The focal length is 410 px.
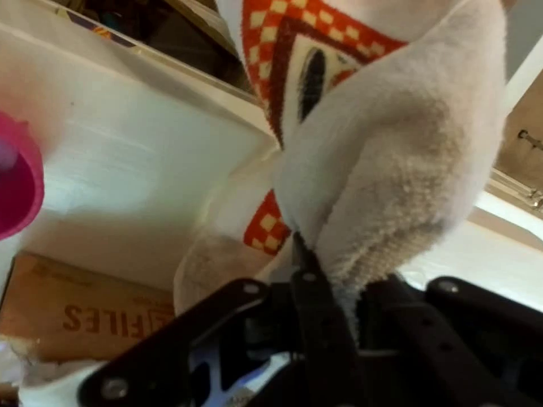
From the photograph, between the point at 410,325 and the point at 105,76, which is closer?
the point at 410,325

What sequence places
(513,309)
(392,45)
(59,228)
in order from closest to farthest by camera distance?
(513,309)
(392,45)
(59,228)

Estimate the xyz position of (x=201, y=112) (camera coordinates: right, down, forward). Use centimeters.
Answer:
(-3.3, -4.3, 19.4)

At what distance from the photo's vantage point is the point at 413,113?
0.13m

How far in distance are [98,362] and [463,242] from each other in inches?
9.73

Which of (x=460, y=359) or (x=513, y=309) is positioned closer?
(x=460, y=359)

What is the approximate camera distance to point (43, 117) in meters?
0.17

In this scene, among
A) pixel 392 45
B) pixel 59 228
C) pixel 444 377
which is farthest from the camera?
pixel 59 228

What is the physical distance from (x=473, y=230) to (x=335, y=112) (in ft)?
0.68

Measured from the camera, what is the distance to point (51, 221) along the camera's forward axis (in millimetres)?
204

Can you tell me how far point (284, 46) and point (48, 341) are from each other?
161 millimetres

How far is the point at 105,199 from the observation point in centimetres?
20.3

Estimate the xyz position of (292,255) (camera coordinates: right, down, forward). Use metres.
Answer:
(0.008, 0.019, 0.152)

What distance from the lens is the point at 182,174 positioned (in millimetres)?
208

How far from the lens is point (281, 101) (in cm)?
15.9

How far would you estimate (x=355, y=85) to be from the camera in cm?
13.3

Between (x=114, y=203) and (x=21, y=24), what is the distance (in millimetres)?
87

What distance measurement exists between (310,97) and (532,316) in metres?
0.10

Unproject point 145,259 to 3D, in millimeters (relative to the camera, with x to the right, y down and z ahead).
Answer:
(-71, 32, 230)

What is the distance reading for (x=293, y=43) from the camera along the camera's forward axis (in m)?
0.16

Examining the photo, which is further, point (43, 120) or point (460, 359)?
point (43, 120)

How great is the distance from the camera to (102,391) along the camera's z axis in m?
0.08

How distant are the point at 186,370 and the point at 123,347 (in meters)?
0.13
